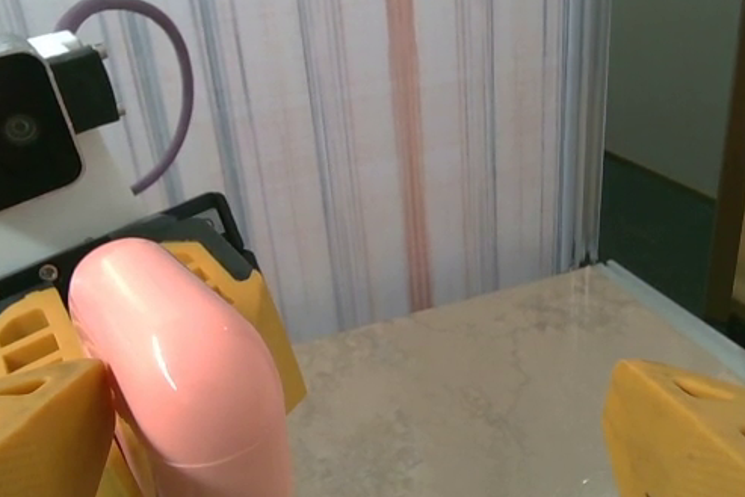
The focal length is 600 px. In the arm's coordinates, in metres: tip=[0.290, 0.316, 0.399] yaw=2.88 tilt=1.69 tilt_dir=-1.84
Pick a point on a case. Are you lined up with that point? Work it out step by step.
Case: pixel (192, 402)
Where the gripper would land if lowered vertically: below the picture
Offset right in the picture ≈ -0.022 m
Offset up in the picture ≈ -0.012 m, after correcting for the viewing angle (in raw pixels, the point is above the landing spot)
Picture right, in the arm's axes = (cos(yaw), sin(yaw)) = (cos(2.88), sin(2.88)) = (-0.966, 0.259)
Picture up, in the arm's axes = (-sin(yaw), cos(yaw)) = (-0.259, -0.966)
Move = offset right × picture right + offset up × picture up = -0.022 × (-0.966, 0.259) + (-0.012) × (-0.259, -0.966) = (0.024, 0.006) m
Goal = tip + move = (0.290, 0.316) + (0.024, 0.006) = (0.314, 0.322) m
Length of the move = √(0.024² + 0.006²) = 0.025 m
Lined up (within 0.02 m)? 0.025 ≥ 0.02, so no
